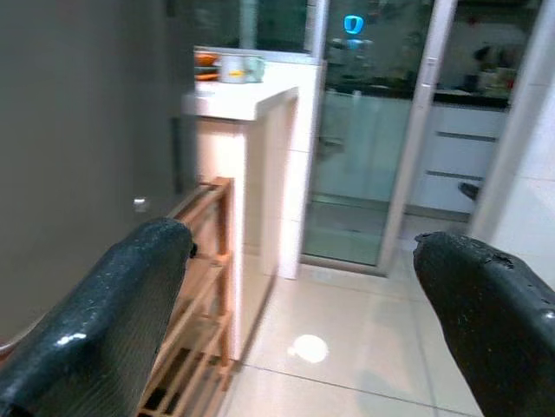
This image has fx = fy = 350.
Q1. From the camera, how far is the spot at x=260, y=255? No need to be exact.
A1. Around 105 centimeters

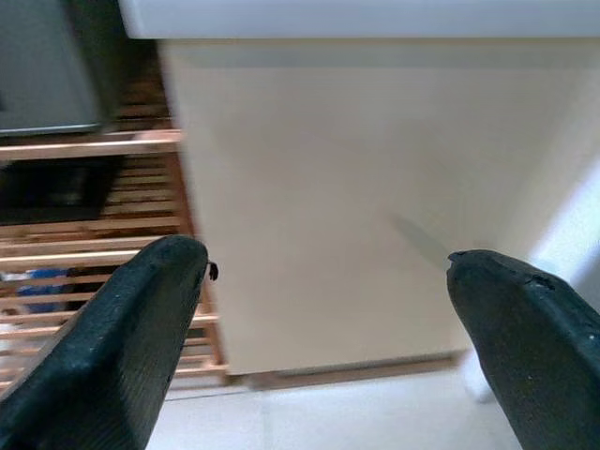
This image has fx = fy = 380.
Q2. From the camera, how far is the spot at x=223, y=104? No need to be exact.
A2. Around 41 centimeters

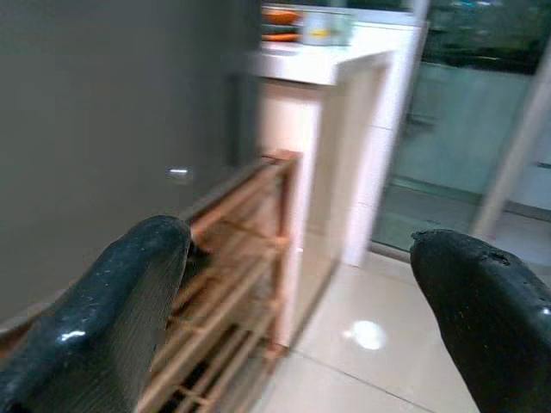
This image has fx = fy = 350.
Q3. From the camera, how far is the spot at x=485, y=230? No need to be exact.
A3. Around 117 centimeters

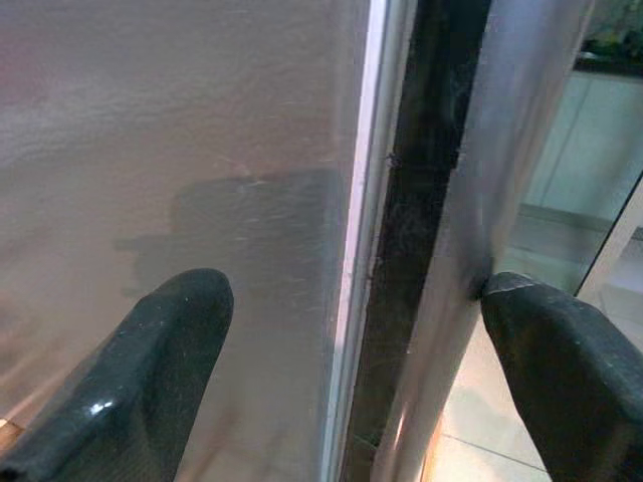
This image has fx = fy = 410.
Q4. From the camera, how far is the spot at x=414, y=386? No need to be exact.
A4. Around 12 centimeters

